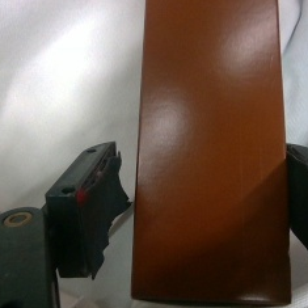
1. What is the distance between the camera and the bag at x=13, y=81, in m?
0.152 meters
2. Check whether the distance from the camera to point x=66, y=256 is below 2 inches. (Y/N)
N
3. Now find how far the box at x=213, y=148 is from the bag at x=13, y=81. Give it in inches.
4.7 inches
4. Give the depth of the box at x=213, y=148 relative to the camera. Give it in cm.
8.2 centimeters
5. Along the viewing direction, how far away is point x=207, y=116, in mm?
84 millimeters
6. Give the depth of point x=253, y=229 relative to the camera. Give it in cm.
7.7 centimeters
